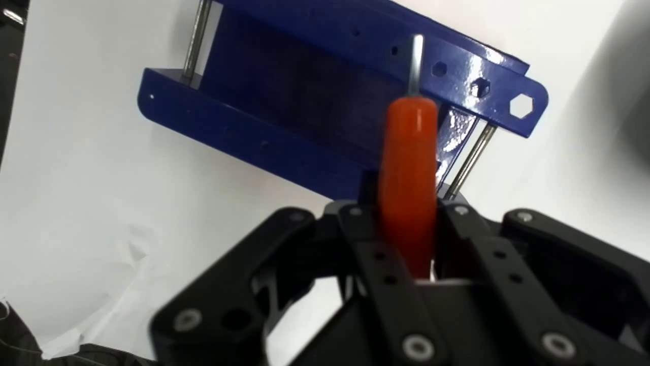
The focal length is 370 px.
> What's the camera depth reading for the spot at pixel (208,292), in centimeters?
About 8.7cm.
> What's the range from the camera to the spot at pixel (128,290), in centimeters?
About 33.2cm.
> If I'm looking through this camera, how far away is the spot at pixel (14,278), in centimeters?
About 33.6cm.
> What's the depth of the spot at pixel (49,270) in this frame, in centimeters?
About 33.0cm.
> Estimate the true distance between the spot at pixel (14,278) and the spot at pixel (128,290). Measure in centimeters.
About 10.5cm.
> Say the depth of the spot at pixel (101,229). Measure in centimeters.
About 31.9cm.
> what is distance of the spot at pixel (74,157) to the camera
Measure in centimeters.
About 30.5cm.
